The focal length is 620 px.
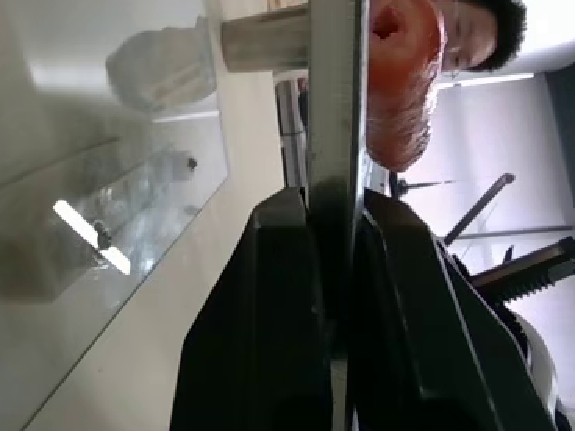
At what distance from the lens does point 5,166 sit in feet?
0.544

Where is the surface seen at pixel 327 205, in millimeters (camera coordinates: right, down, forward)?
(5, -1, 79)

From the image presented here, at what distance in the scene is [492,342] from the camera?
68mm

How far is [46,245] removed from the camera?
7.16 inches

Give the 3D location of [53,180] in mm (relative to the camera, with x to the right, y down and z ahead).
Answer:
(-72, -11, 189)

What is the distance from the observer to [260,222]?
3.16 inches

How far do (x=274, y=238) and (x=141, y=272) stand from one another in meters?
0.179

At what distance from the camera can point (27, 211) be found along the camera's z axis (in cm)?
17.4

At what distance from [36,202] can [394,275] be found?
138mm

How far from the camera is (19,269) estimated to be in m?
0.168

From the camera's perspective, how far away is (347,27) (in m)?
0.071

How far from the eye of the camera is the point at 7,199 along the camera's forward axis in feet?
0.543

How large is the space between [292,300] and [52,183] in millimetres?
141

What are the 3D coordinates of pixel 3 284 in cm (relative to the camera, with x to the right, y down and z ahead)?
(-7.4, 1.8, 16.1)

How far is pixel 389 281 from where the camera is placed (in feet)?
0.232
